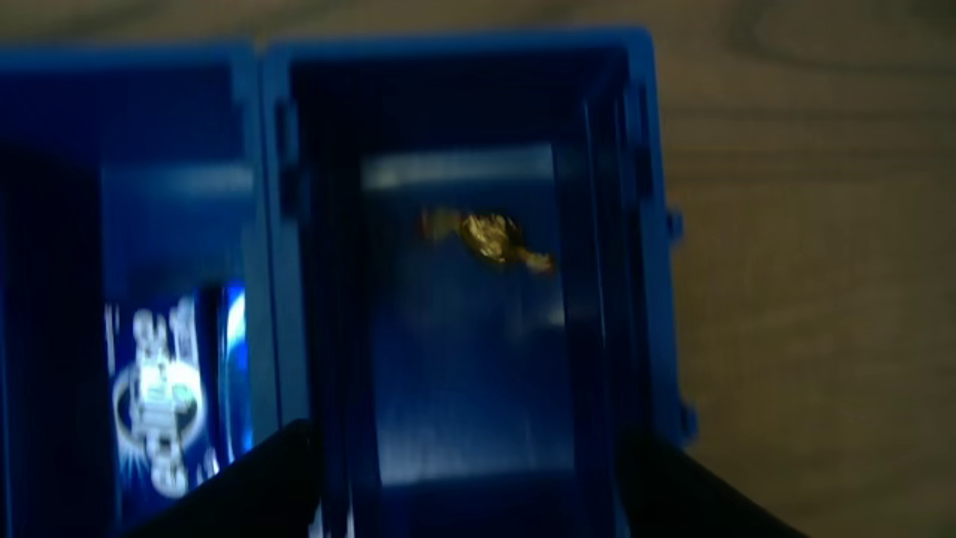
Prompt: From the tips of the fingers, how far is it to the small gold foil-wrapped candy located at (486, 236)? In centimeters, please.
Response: 10.7 centimetres.

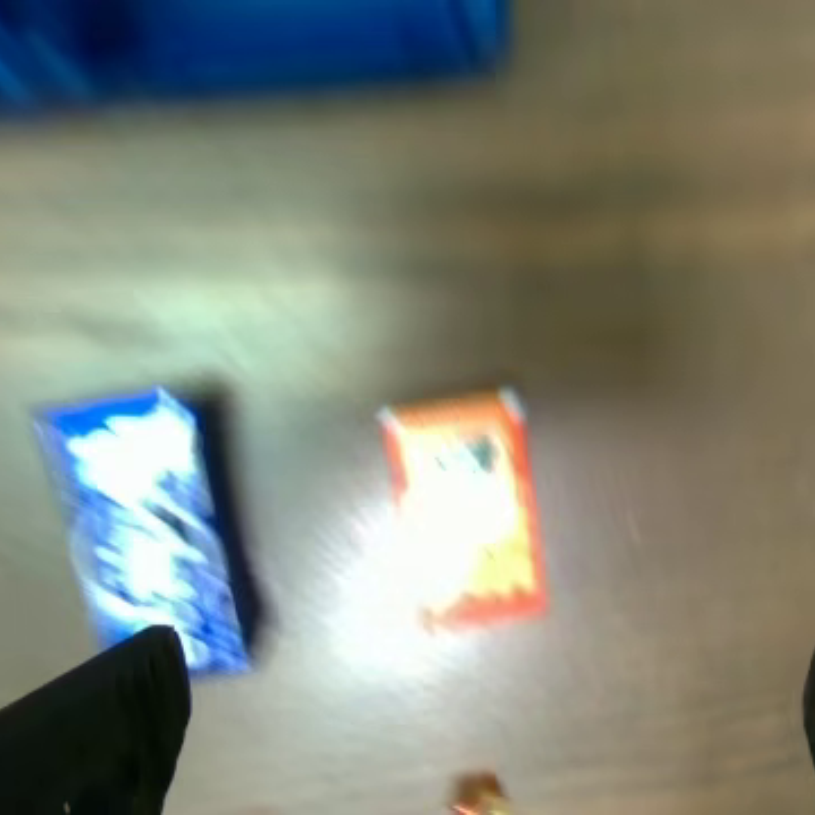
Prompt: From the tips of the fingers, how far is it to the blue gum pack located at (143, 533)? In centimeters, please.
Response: 11.8 centimetres.

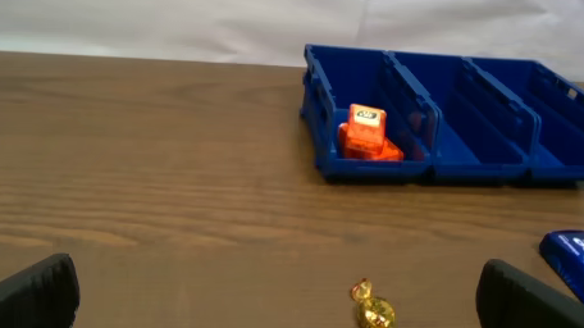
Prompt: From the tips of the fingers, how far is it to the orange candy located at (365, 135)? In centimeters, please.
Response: 31.3 centimetres.

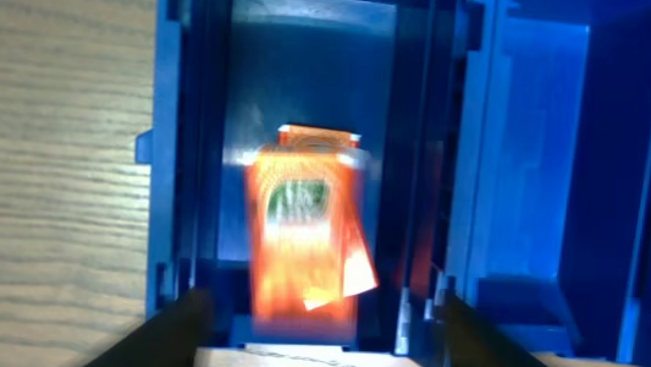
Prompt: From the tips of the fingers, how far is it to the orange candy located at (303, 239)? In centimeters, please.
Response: 5.3 centimetres.

